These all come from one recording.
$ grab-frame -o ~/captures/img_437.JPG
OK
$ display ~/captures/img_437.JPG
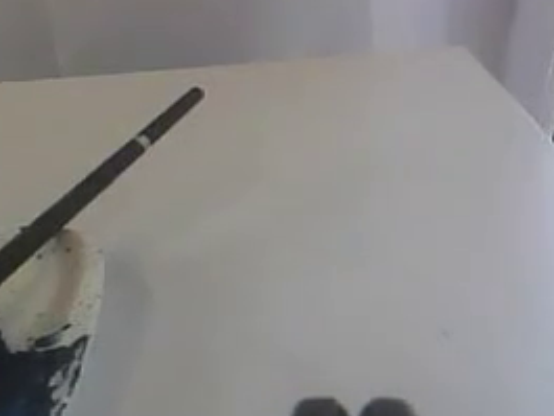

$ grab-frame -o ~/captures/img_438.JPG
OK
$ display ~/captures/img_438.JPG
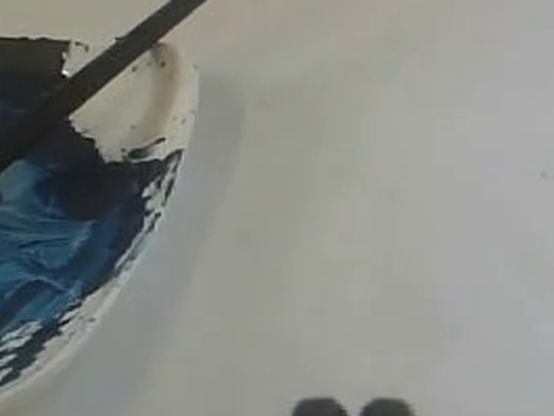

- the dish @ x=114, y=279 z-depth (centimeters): 35.9
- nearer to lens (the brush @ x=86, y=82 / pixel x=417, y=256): pixel x=417, y=256
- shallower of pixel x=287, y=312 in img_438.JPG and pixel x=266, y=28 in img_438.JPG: pixel x=287, y=312 in img_438.JPG
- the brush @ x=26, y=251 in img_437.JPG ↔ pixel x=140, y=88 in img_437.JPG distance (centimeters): 25.6
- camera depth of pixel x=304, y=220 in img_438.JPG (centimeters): 40.3
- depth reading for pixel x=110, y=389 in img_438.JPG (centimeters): 33.4
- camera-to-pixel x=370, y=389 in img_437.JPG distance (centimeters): 41.3
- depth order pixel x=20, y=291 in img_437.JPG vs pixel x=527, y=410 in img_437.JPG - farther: pixel x=20, y=291 in img_437.JPG
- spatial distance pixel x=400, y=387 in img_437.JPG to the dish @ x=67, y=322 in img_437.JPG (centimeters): 14.4
